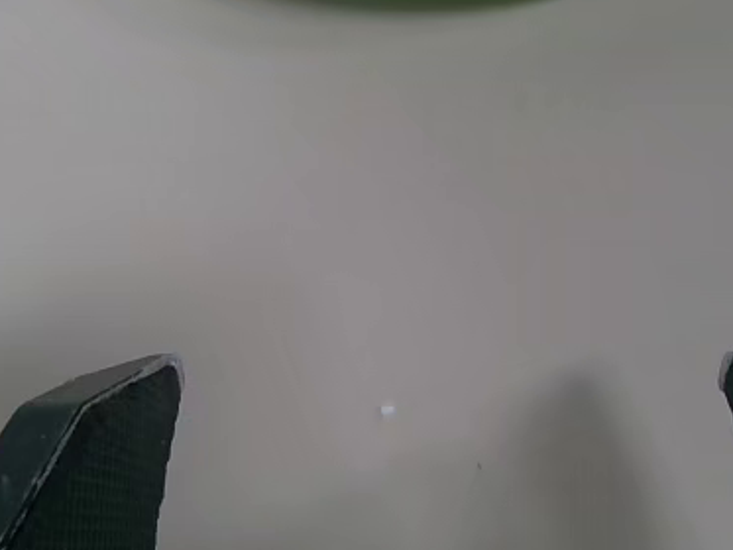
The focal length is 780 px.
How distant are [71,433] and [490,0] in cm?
15.1

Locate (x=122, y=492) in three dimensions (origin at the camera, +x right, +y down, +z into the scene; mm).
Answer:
(-25, 23, 80)

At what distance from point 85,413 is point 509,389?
7.3cm

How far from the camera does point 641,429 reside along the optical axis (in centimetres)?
11.9

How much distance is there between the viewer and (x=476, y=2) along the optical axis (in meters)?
0.186

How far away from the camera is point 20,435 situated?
0.071m

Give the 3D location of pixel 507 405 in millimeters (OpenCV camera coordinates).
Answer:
(23, 21, 124)

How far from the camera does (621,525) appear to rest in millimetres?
111

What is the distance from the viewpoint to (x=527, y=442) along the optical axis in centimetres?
12.0

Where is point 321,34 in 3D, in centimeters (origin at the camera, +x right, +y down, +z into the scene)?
(-1.0, -5.5, 18.1)

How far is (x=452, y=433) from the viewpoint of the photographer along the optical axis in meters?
0.122

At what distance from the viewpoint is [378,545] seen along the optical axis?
0.112 meters

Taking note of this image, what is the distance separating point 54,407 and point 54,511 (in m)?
0.012

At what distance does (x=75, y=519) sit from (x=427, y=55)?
13.4 centimetres

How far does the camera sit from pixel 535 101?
165 millimetres

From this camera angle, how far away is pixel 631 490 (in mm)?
113
